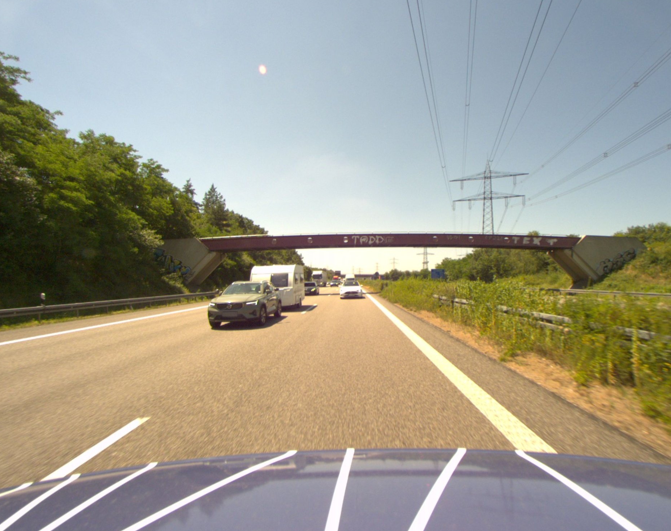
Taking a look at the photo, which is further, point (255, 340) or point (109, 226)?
point (109, 226)

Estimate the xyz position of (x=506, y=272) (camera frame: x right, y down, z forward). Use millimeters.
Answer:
(34672, 1500, 64490)

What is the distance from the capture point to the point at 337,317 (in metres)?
14.3

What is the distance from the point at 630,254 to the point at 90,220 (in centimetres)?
5184

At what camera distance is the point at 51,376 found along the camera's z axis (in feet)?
21.0

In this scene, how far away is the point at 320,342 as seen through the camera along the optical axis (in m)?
8.75

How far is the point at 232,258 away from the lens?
51871 millimetres

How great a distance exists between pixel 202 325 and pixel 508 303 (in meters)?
11.0

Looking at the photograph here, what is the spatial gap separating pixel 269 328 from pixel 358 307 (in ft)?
27.7

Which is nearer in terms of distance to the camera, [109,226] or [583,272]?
[109,226]

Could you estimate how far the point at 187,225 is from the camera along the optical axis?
4474cm

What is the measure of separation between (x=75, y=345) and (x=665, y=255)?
156 ft

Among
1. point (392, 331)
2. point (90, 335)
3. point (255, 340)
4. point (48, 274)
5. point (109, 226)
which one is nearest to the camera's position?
point (255, 340)

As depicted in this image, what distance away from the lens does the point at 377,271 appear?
5702 cm

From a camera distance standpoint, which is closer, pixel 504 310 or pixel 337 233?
pixel 504 310

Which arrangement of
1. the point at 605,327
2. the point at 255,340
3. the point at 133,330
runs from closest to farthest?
1. the point at 605,327
2. the point at 255,340
3. the point at 133,330

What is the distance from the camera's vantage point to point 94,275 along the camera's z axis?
82.9 ft

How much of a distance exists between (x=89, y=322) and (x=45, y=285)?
879 cm

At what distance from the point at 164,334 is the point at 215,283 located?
115ft

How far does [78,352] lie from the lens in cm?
869

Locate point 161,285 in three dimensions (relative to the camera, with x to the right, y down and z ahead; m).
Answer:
(-16.50, 2.02, 32.36)

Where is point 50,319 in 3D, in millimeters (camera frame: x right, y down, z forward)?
(-14554, 2846, 17550)

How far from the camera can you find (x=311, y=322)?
12963 mm
